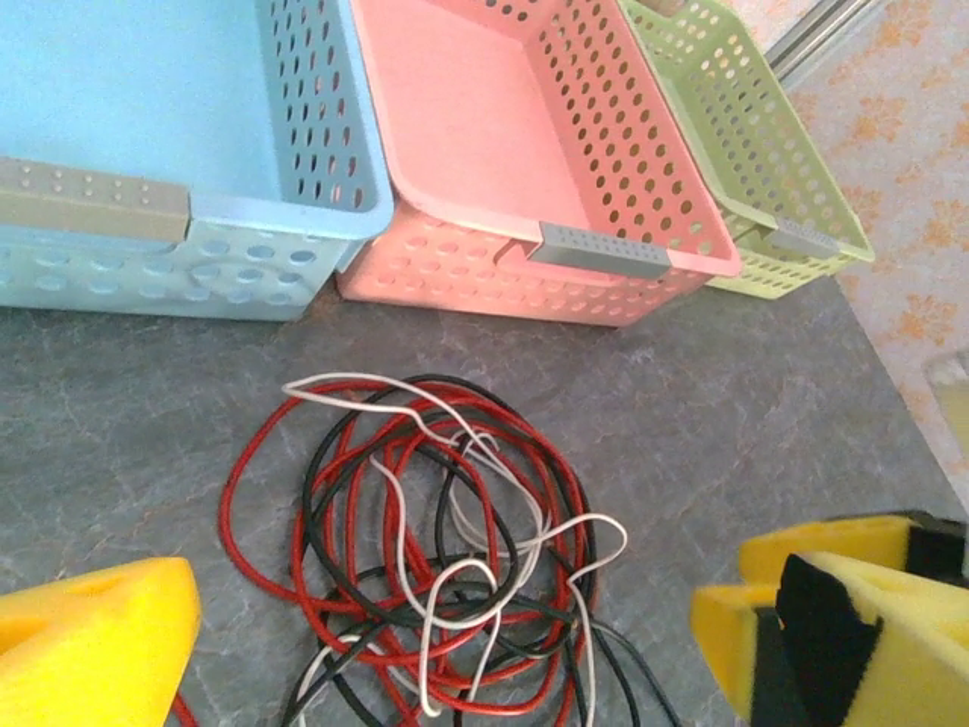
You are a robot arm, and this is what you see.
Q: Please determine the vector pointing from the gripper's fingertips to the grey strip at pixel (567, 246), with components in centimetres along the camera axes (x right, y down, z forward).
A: (3.6, -8.4, 15.1)
